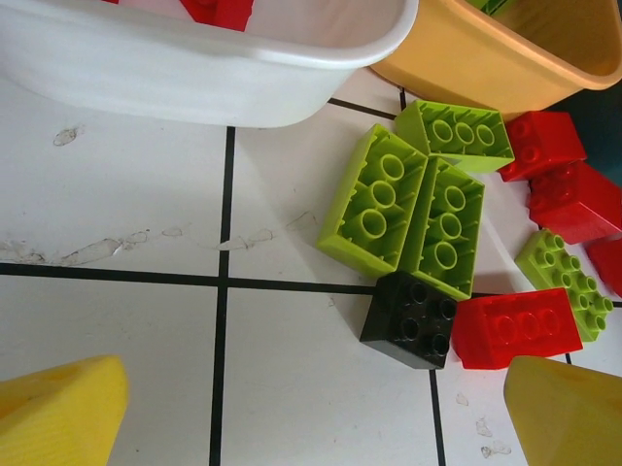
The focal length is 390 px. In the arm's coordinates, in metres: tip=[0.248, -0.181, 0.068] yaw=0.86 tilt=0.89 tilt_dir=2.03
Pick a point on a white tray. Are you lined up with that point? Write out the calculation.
White tray: at (194, 68)
Where the gripper would land if lowered straight down: (244, 373)
Offset right in the image: about -0.036 m
Offset up in the image: about 0.089 m
Image right, in the arm's axes = (cos(yaw), sin(yaw)) = (cos(0.86), sin(0.86)) = (0.652, 0.758)
Image up, in the arm's axes = (-sin(yaw), cos(yaw)) = (-0.758, 0.652)
Move = offset right * image right + offset up * image up = -0.036 * (0.652, 0.758) + 0.089 * (-0.758, 0.652) = (-0.091, 0.031) m
Target = tip + move = (0.248, -0.181) + (-0.091, 0.031) = (0.157, -0.150) m
Length of the move = sqrt((-0.091)^2 + 0.031^2) = 0.096 m
Lined up (within 0.02 m)? 0.096 >= 0.02, so no
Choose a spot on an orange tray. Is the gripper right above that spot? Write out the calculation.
Orange tray: at (505, 58)
Where the gripper would land if lowered straight down: (244, 373)
Offset right in the image: about 0.102 m
Offset up in the image: about 0.141 m
Image right, in the arm's axes = (cos(yaw), sin(yaw)) = (cos(0.86), sin(0.86)) = (0.652, 0.758)
Image up, in the arm's axes = (-sin(yaw), cos(yaw)) = (-0.758, 0.652)
Move = offset right * image right + offset up * image up = 0.102 * (0.652, 0.758) + 0.141 * (-0.758, 0.652) = (-0.040, 0.169) m
Target = tip + move = (0.248, -0.181) + (-0.040, 0.169) = (0.208, -0.012) m
Length of the move = sqrt((-0.040)^2 + 0.169^2) = 0.174 m
Lined up (within 0.02 m)? 0.174 >= 0.02, so no
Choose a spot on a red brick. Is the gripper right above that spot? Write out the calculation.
Red brick: at (610, 264)
Where the gripper would land if lowered straight down: (244, 373)
Offset right in the image: about 0.233 m
Offset up in the image: about 0.065 m
Image right, in the arm's axes = (cos(yaw), sin(yaw)) = (cos(0.86), sin(0.86)) = (0.652, 0.758)
Image up, in the arm's axes = (-sin(yaw), cos(yaw)) = (-0.758, 0.652)
Move = offset right * image right + offset up * image up = 0.233 * (0.652, 0.758) + 0.065 * (-0.758, 0.652) = (0.103, 0.219) m
Target = tip + move = (0.248, -0.181) + (0.103, 0.219) = (0.351, 0.038) m
Length of the move = sqrt(0.103^2 + 0.219^2) = 0.242 m
Lined up (within 0.02 m)? 0.242 >= 0.02, so no
